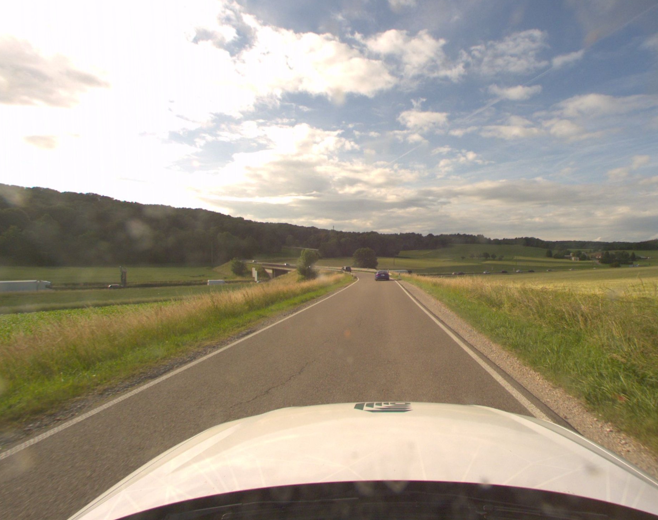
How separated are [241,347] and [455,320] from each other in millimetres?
6464

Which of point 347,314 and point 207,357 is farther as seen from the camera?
point 347,314

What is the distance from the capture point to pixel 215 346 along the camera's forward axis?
8.05 metres

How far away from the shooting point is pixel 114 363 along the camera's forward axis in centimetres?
638

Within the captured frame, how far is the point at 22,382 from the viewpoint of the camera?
5.74 meters

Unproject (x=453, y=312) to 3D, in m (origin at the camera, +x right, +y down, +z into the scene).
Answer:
(4.69, 1.95, 12.25)

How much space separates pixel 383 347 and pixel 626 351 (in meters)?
4.27

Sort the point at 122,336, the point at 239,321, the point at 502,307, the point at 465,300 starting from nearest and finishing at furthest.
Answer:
1. the point at 122,336
2. the point at 239,321
3. the point at 502,307
4. the point at 465,300

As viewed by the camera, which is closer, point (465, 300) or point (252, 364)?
point (252, 364)

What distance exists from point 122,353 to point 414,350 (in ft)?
18.8

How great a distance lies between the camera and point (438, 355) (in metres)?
5.98

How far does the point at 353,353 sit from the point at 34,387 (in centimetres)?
454

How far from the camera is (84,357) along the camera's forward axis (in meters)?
6.79

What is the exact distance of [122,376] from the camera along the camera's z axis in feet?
18.6

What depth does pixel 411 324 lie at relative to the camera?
376 inches

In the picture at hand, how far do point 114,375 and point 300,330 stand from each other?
4.44 meters

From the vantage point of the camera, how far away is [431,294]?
21058 millimetres

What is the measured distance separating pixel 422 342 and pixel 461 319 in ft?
13.5

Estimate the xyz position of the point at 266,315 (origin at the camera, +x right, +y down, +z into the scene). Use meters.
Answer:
(-2.13, 1.99, 12.64)

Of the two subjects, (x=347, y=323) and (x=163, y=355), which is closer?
(x=163, y=355)

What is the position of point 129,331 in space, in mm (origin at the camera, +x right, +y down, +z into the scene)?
(-4468, 1625, 8557)

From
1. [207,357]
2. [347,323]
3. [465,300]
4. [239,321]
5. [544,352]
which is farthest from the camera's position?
[465,300]

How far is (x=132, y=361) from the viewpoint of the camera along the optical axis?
21.6ft
